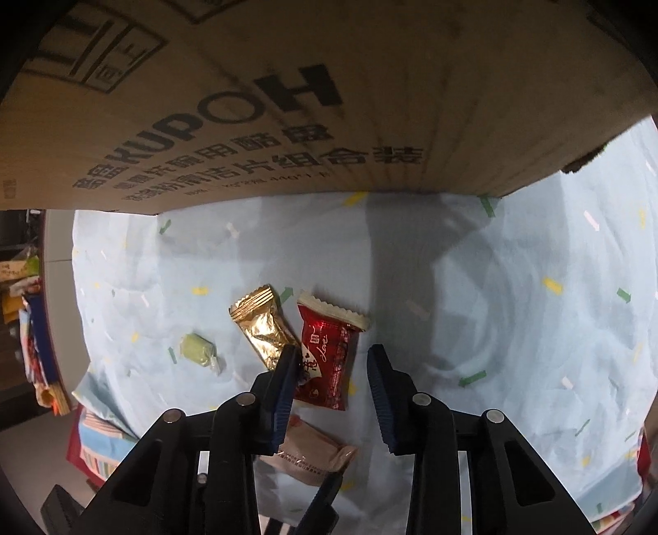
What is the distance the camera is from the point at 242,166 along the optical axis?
0.236ft

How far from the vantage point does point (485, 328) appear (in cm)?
10.7

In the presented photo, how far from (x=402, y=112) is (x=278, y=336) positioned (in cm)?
11.8

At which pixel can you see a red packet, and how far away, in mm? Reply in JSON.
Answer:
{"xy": [327, 358], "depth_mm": 112}

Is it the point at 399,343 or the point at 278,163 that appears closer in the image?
the point at 278,163

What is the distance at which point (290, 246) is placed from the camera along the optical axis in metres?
0.13

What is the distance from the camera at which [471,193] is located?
0.10 meters

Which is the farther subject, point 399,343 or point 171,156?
point 399,343

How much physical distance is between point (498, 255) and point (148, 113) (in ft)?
0.45

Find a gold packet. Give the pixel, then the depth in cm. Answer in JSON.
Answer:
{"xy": [261, 327], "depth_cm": 13.3}

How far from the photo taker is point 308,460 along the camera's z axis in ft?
0.38

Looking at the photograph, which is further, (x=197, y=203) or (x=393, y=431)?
(x=197, y=203)

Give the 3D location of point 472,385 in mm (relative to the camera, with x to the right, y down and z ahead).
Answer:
(74, 54, 111)

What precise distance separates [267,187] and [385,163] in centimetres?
5.7

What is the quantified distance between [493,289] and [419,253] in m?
0.04

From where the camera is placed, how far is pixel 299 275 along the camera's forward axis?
0.13 m

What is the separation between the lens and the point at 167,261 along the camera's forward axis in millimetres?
159

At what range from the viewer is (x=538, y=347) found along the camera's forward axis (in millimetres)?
99

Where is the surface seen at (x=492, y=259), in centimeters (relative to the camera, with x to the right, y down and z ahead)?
(7.6, -1.1, 10.3)
